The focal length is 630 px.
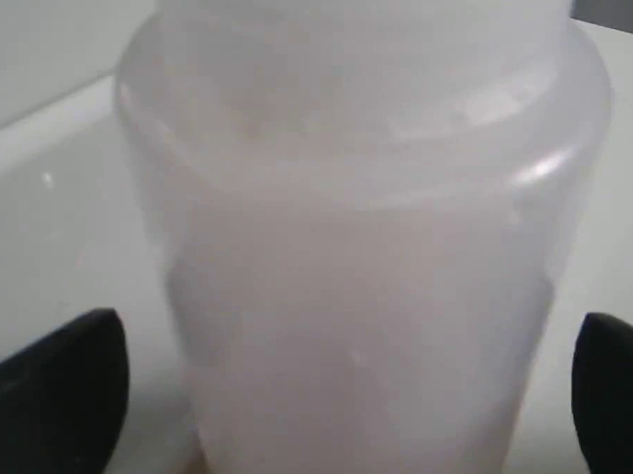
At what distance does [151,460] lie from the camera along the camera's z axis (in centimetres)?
19.5

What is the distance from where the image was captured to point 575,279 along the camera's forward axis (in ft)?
0.827

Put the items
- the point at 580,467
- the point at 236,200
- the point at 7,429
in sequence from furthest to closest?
the point at 236,200
the point at 580,467
the point at 7,429

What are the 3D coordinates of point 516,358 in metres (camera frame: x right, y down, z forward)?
(0.072, 0.044, 0.225)

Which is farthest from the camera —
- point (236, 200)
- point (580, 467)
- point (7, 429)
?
point (236, 200)

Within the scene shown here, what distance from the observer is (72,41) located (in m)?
0.389

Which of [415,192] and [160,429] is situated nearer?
[160,429]

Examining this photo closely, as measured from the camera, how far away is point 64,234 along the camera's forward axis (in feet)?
0.870

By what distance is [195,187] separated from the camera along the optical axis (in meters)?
0.290

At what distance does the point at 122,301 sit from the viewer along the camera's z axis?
0.787 ft

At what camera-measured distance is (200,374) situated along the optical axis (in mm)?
222

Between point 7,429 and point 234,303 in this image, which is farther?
point 234,303

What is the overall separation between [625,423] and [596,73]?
1.047 feet

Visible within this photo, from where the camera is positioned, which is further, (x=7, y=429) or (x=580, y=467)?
(x=580, y=467)

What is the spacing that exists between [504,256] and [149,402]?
0.151m

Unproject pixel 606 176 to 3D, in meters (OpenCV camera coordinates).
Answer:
(0.142, -0.030, 0.301)

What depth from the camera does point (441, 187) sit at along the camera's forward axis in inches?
11.60

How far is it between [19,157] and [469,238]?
0.692 ft

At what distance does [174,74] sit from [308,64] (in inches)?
3.03

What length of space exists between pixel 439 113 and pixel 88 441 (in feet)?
0.905

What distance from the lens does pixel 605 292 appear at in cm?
24.7

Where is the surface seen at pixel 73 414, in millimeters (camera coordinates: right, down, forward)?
(-38, 28, 102)

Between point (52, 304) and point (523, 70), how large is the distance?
285 mm
